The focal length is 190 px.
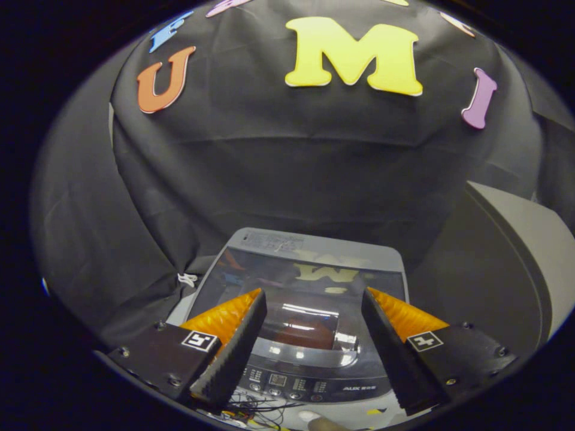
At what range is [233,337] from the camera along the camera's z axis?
8.2 cm

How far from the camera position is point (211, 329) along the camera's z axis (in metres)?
0.087

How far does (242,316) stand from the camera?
10.9 cm

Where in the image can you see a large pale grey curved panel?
(537, 253)

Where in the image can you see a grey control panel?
(300, 380)

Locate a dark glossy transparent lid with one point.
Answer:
[288, 281]

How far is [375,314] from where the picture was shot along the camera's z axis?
0.348 feet

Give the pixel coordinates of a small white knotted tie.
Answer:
(187, 279)

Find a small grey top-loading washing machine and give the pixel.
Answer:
(312,245)
